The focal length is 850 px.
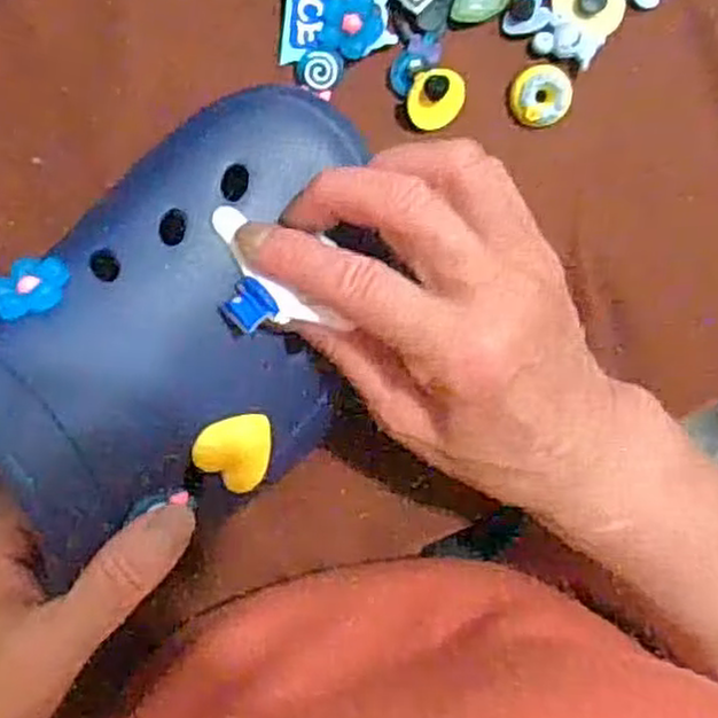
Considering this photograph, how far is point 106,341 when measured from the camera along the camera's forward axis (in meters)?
0.258

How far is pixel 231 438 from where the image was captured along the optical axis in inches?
11.06

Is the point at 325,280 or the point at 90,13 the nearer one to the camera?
the point at 325,280

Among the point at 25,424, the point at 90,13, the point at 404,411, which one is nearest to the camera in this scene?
the point at 25,424

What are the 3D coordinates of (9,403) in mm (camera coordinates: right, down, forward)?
(-102, 13, 240)

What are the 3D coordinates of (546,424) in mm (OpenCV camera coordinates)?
(56, 19, 265)

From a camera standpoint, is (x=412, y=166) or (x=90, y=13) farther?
(x=90, y=13)

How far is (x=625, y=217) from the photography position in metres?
0.360

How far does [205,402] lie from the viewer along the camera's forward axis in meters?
0.276

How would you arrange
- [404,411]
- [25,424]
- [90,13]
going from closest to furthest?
[25,424], [404,411], [90,13]

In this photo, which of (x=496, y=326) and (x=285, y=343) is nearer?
(x=496, y=326)

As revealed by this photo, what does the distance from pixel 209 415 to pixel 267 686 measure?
0.089 m

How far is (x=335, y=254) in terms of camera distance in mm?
250

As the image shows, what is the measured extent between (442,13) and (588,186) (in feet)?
0.309

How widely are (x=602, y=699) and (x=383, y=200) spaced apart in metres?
0.147

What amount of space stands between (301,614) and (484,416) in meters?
0.109

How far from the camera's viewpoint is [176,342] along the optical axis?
0.884 ft

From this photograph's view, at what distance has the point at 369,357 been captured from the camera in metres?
0.269

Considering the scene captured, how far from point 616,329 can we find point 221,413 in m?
0.171

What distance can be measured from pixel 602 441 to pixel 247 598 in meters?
0.143

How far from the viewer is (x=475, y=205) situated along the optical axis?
25.5 cm

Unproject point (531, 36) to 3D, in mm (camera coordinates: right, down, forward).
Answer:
(70, -133, 352)

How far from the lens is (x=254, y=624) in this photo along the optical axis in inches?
12.21
